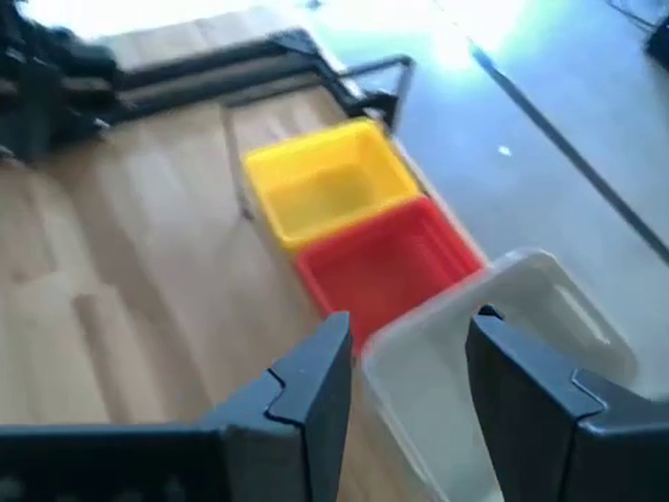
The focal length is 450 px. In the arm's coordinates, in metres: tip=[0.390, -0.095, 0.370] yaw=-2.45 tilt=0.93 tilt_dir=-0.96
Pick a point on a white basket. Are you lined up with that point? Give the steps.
White basket: at (462, 469)
Spot straight below the gripper: (335, 487)
Offset right in the image ~ 0.119 m
Offset up in the image ~ 0.015 m
Image right, in the arm's axes = (cos(yaw), sin(yaw)) = (cos(-2.45), sin(-2.45)) = (-0.770, -0.638)
Image up, in the arm's axes = (-sin(yaw), cos(yaw)) = (0.638, -0.770)
Move = offset right * image right + offset up * image up = 0.119 * (-0.770, -0.638) + 0.015 * (0.638, -0.770) = (-0.082, -0.087) m
Target = tip + move = (0.390, -0.095) + (-0.082, -0.087) = (0.308, -0.182) m
Distance to move = sqrt((-0.082)**2 + (-0.087)**2) = 0.120 m
Lined up (within 0.02 m)? 0.120 >= 0.02, so no
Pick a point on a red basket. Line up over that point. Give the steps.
Red basket: at (396, 258)
Spot straight below the gripper: (335, 487)
Offset right in the image ~ 0.060 m
Offset up in the image ~ 0.242 m
Image right, in the arm's axes = (cos(yaw), sin(yaw)) = (cos(-2.45), sin(-2.45)) = (-0.770, -0.638)
Image up, in the arm's axes = (-sin(yaw), cos(yaw)) = (0.638, -0.770)
Move = offset right * image right + offset up * image up = 0.060 * (-0.770, -0.638) + 0.242 * (0.638, -0.770) = (0.108, -0.225) m
Target = tip + move = (0.390, -0.095) + (0.108, -0.225) = (0.498, -0.320) m
Distance to move = sqrt(0.108**2 + (-0.225)**2) = 0.250 m
Lined up before moving (within 0.02 m)? 0.250 >= 0.02, so no
